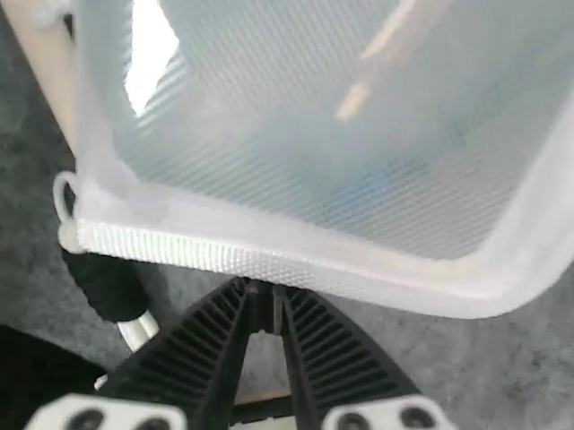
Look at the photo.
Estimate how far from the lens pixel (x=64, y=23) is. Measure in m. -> 0.106 meters
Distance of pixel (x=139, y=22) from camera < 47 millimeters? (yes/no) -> no
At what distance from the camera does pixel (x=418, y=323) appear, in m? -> 0.163 meters
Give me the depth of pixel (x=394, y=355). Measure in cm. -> 17.0 centimeters
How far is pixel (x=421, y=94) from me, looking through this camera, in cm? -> 11.9 centimeters
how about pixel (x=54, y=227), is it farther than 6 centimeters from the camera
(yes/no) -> yes
